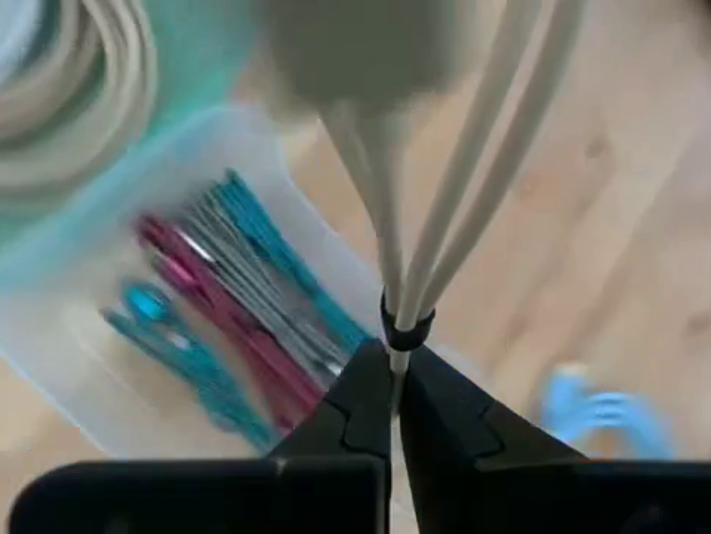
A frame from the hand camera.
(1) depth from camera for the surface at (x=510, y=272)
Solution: approx. 33.9 cm
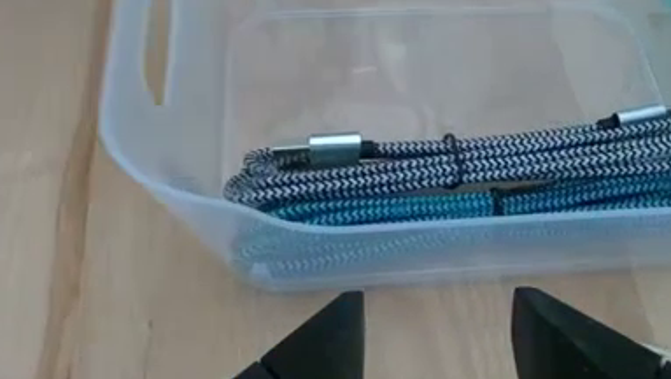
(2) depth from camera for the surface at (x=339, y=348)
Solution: approx. 7.8 cm
